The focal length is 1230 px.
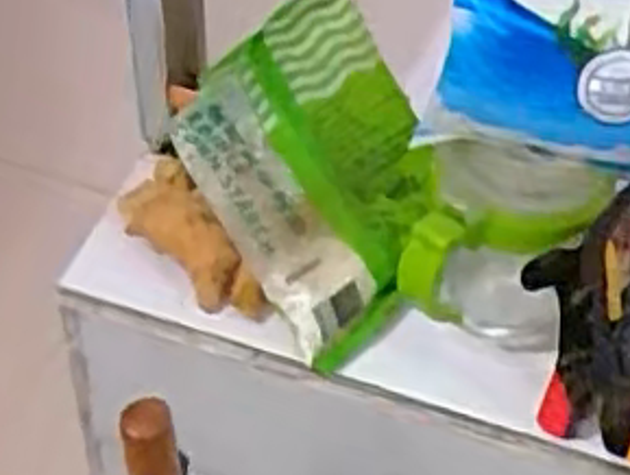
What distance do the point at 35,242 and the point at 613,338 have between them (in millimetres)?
1826

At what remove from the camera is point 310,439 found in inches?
24.66

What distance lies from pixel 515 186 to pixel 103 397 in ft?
0.891

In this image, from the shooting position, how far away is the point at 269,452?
649 millimetres

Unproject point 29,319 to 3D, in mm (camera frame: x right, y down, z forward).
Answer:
(-548, 156, 2368)

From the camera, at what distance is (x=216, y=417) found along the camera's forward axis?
0.647 m

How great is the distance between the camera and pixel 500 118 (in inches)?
21.04

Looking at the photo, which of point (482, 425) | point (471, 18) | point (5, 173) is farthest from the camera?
point (5, 173)

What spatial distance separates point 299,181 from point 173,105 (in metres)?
0.111

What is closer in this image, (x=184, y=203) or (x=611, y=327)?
(x=611, y=327)

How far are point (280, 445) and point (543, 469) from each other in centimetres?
14.1

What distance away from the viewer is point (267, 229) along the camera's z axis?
1.910ft

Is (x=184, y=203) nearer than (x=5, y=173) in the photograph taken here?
Yes

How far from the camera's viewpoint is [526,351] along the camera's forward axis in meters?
0.593

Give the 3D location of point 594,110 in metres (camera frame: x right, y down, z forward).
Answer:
(0.116, -0.053, 0.510)

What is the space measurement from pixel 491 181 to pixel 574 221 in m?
0.039

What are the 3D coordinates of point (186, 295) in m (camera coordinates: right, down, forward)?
(-0.066, 0.029, 0.630)

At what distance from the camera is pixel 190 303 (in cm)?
61.4

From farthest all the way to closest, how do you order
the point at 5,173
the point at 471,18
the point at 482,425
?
the point at 5,173
the point at 482,425
the point at 471,18

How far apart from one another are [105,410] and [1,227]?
1.669 m

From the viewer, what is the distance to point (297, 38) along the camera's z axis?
1.921ft

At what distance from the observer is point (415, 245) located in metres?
0.529
